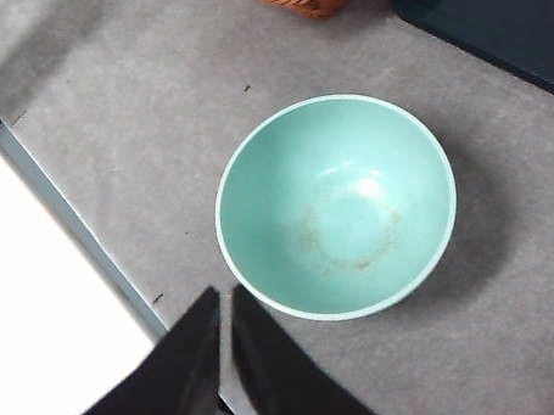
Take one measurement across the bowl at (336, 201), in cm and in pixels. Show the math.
Physical span ≈ 12.1 cm
Opposite edges: (216, 207), (454, 207)
Span in pixels = 454 - 216 = 238 px
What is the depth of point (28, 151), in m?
0.453
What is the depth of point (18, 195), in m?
0.435
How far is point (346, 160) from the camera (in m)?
0.324
